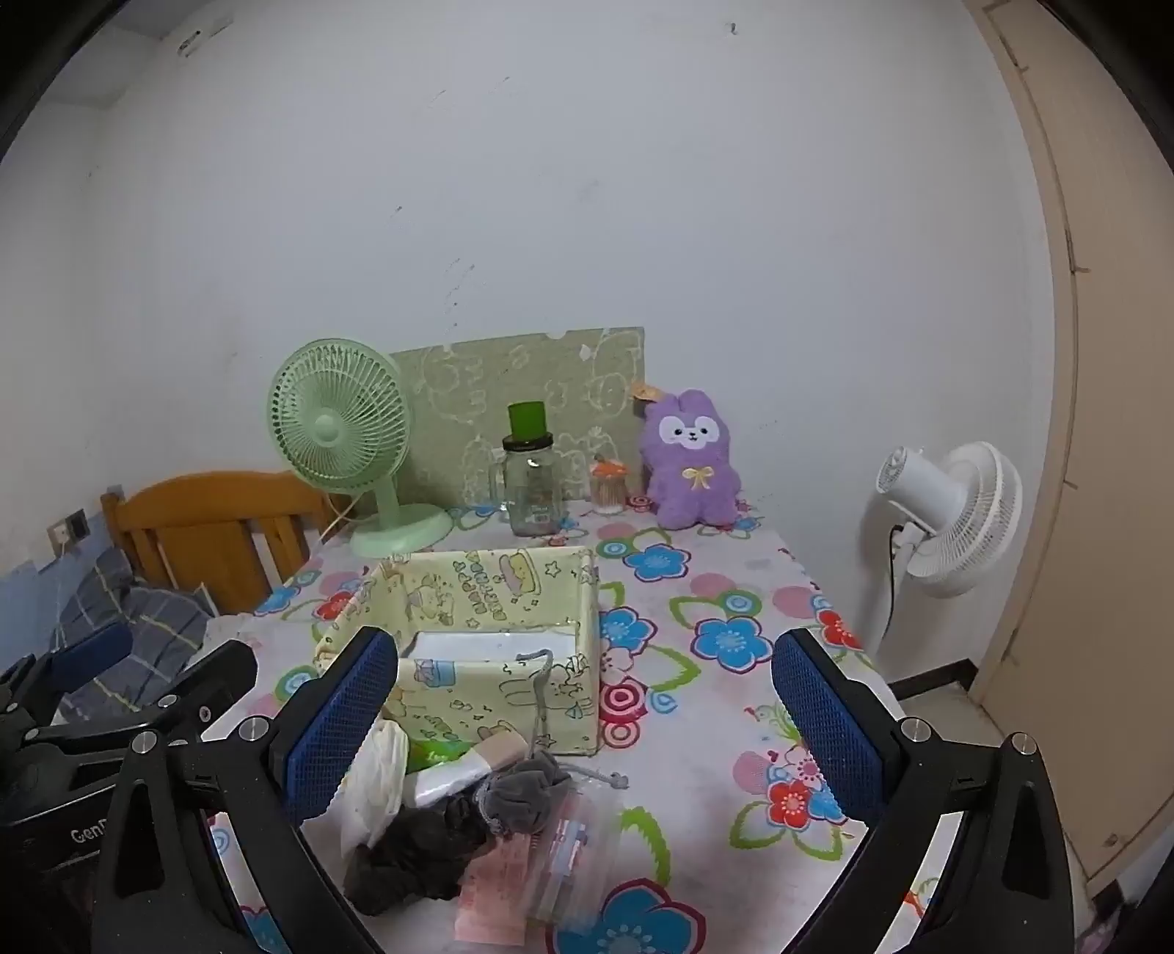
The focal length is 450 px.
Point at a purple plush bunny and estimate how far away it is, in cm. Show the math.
Position in the image: (695, 485)
Opposite edges: (652, 472), (728, 452)
Span in pixels = sqrt((728 - 652)^2 + (472 - 452)^2) = 79 px
Actual span ≈ 11.7 cm
Distance = focal length * actual span / span in pixels = 450 * 11.7 / 79 = 66.6 cm
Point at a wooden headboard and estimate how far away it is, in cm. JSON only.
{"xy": [202, 511], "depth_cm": 76.2}
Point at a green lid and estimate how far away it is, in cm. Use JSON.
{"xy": [527, 415], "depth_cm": 60.2}
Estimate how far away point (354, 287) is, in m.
0.645
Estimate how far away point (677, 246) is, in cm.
62.9
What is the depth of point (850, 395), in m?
0.708
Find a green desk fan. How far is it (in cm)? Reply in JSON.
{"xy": [340, 419], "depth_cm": 49.9}
